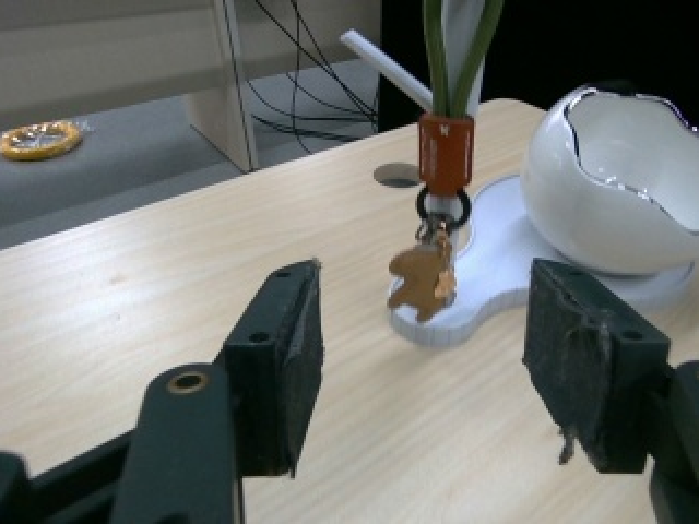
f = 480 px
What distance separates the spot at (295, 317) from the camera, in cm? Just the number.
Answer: 8.5
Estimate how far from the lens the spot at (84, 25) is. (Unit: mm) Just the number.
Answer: 1294
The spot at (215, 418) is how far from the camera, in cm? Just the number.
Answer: 6.2
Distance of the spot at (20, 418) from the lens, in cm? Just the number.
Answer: 25.7
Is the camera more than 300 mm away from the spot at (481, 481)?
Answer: no
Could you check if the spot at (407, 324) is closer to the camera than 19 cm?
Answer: no
